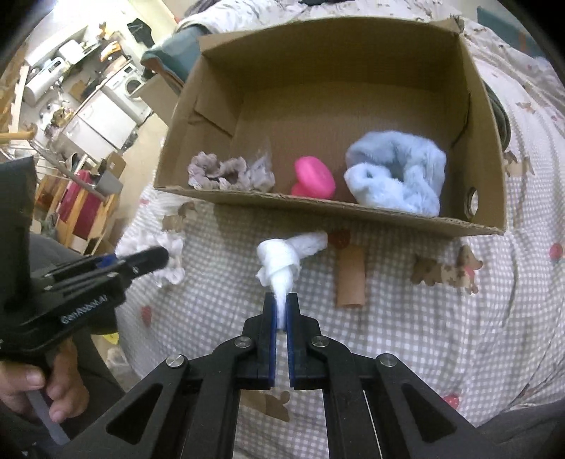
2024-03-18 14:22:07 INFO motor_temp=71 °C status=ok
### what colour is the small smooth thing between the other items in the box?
bright pink

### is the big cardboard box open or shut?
it's open.

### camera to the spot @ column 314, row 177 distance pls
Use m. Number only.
0.178

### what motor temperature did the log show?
71 °C

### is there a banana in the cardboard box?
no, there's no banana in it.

